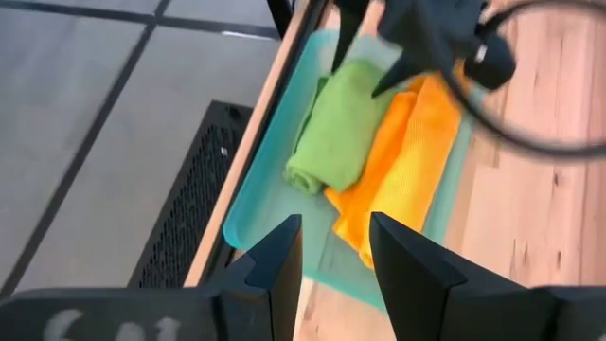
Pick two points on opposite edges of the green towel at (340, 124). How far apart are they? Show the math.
True size ≈ 16.5 cm
Opposite edges: (313, 193), (366, 62)
Size in the image = √((366 − 313)² + (193 − 62)²) = 141 px
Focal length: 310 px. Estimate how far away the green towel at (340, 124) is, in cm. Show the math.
Depth = focal length × true size / size in the image = 310 × 16.5 / 141 = 36.3 cm
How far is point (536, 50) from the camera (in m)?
0.347
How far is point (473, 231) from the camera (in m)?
0.298
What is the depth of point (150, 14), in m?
1.801
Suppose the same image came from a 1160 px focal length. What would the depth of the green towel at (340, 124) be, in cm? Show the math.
Depth = focal length × true size / size in the image = 1160 × 16.5 / 141 = 135.7 cm
